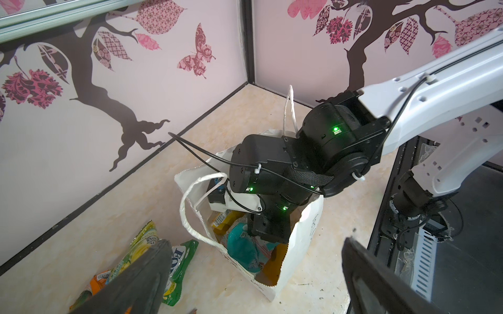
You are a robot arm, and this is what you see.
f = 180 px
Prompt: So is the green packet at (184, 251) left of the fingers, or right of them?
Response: Left.

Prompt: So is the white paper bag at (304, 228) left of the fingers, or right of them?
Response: Right.

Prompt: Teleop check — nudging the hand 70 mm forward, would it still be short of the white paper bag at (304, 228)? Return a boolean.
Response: True

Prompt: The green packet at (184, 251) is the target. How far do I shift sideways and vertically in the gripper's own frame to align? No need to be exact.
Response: 6 in left and 12 in down.

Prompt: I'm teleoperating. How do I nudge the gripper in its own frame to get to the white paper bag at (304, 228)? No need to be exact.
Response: 3 in right, 5 in down and 5 in forward.

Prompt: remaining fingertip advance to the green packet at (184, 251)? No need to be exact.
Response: 8 in.

